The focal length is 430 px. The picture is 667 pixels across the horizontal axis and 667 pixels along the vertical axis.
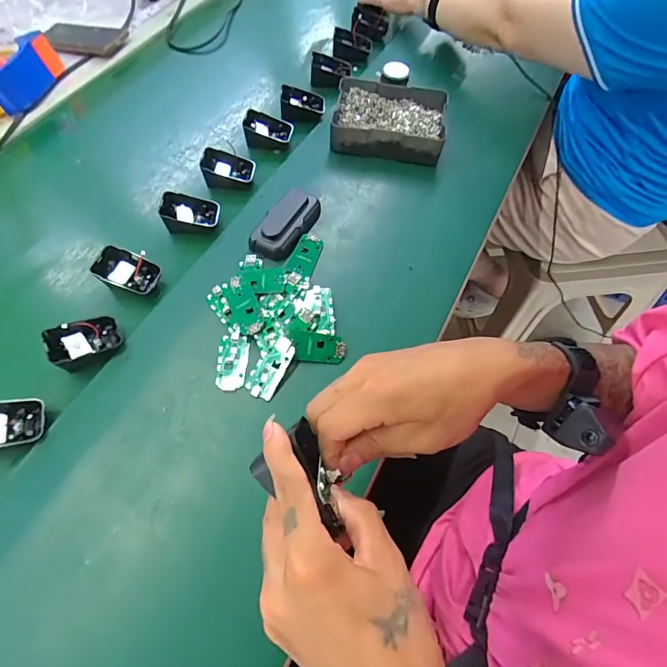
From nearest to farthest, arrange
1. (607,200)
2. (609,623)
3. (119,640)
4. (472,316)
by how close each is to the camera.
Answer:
(609,623)
(119,640)
(607,200)
(472,316)

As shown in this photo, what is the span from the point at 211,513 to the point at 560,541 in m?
0.288

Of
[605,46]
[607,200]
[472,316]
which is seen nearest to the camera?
[605,46]

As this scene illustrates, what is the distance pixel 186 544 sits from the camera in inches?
15.03

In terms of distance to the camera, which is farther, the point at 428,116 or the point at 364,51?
the point at 364,51

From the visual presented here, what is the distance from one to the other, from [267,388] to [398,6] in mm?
751

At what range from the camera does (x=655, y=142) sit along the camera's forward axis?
0.607 m

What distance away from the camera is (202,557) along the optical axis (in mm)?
381

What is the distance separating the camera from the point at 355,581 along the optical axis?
0.686 ft

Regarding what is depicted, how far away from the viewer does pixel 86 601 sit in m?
0.360

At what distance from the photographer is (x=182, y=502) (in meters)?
0.392

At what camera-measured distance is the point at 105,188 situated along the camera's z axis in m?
0.793

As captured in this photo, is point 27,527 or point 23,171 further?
point 23,171

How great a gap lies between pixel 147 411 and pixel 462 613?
1.211 feet

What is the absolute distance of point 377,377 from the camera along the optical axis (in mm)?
261

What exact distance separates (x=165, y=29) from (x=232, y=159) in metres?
0.406

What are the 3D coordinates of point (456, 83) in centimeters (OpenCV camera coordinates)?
(21.1, -43.0, 71.5)

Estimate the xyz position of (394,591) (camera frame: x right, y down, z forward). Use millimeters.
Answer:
(30, 125, 214)

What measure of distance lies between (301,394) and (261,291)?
0.128 metres

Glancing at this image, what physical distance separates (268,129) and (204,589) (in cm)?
58.1

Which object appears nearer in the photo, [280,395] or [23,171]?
[280,395]

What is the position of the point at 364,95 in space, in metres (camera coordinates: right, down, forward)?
(0.047, -0.363, 0.631)

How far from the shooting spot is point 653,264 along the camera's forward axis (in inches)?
33.48
